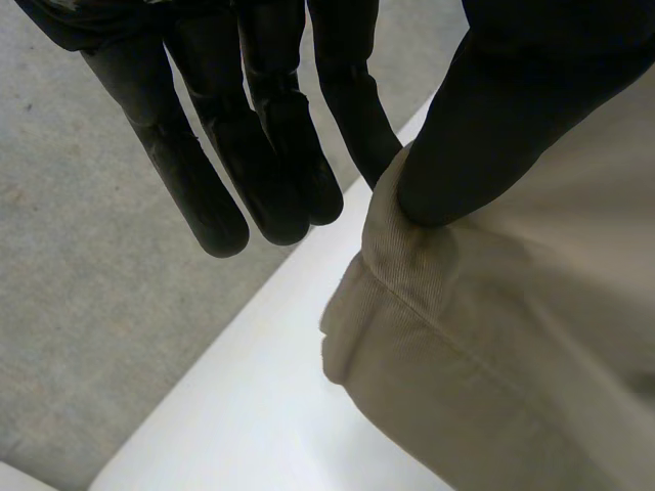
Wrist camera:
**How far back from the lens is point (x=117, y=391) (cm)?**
70.3

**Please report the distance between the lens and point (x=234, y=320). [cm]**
78.3

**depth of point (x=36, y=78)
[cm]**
62.9

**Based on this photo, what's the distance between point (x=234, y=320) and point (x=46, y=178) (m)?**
0.398

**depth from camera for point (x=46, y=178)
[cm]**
64.1

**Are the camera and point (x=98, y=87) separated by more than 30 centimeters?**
yes

